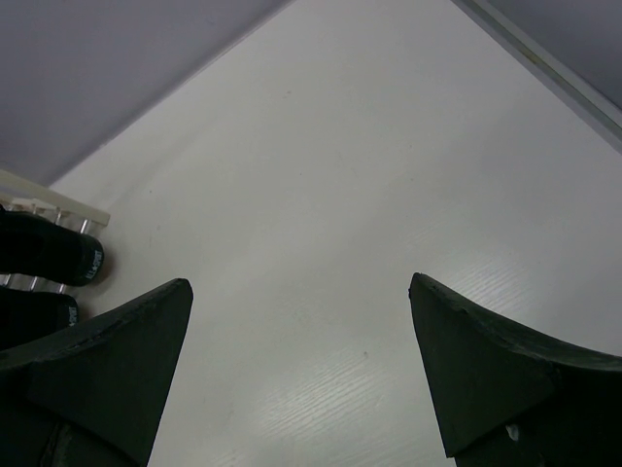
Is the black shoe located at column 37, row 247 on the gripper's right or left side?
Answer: left
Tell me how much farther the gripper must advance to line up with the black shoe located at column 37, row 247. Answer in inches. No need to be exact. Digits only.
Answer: 8
